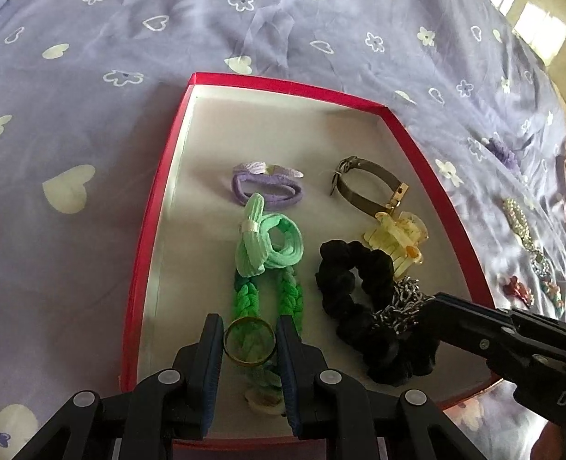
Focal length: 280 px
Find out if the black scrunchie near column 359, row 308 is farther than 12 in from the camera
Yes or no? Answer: No.
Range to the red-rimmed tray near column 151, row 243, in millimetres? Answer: Approximately 125 mm.
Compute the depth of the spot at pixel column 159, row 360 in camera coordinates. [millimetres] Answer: Approximately 108 mm.
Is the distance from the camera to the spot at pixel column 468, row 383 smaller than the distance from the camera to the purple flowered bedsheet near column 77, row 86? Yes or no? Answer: Yes.
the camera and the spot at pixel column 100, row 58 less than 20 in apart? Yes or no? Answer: Yes.
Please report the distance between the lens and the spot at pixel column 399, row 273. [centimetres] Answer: Approximately 15.5 cm.
